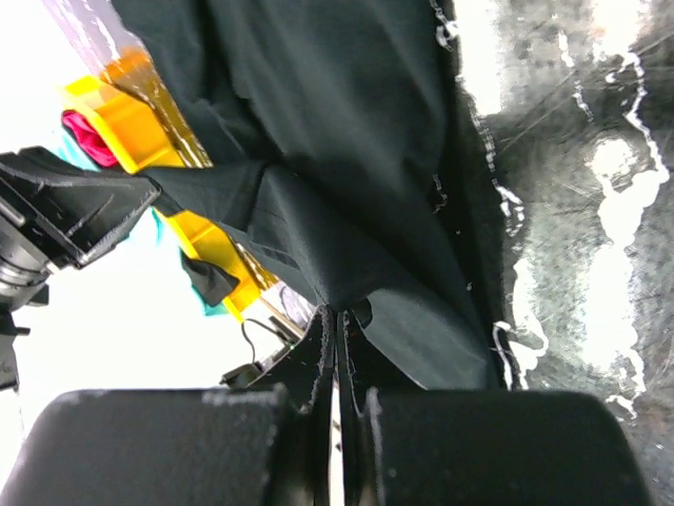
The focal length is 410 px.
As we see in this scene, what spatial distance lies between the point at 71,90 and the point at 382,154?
54.8 cm

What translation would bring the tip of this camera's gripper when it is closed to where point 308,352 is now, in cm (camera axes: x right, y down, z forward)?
(-0.6, 0.3, -5.1)

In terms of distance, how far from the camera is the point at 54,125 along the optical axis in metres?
0.479

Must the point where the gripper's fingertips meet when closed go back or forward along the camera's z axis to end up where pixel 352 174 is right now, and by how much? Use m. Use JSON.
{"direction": "forward", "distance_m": 0.047}

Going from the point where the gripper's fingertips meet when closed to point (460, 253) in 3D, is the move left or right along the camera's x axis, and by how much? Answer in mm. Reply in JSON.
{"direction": "right", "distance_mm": 57}

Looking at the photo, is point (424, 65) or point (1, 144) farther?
point (1, 144)

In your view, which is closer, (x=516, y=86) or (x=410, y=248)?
(x=516, y=86)

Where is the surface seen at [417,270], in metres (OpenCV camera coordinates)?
(0.036, 0.006, 0.194)

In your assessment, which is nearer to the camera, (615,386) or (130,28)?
(615,386)

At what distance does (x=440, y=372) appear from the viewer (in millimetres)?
242

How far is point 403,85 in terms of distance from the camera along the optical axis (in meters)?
0.142

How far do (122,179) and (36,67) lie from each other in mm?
464

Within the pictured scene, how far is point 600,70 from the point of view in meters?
0.099

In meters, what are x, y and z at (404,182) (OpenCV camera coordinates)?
(0.025, -0.030, 0.164)

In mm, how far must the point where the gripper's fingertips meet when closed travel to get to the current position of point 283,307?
502

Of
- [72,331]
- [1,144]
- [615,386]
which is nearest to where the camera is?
[615,386]

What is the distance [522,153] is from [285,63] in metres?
0.112

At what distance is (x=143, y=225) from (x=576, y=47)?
524 millimetres

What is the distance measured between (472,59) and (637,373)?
0.427ft

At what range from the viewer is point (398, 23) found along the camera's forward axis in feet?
0.413

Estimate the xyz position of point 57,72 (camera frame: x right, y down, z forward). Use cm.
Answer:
(-43.2, -28.2, 62.0)

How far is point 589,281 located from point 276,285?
1.595 ft

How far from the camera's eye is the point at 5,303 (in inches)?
14.06

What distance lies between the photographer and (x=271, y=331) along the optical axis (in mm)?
774

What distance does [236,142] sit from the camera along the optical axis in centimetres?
28.3

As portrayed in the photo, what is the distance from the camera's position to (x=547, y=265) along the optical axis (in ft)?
0.505

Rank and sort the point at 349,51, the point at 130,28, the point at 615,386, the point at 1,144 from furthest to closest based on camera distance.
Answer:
the point at 1,144 > the point at 130,28 > the point at 615,386 > the point at 349,51
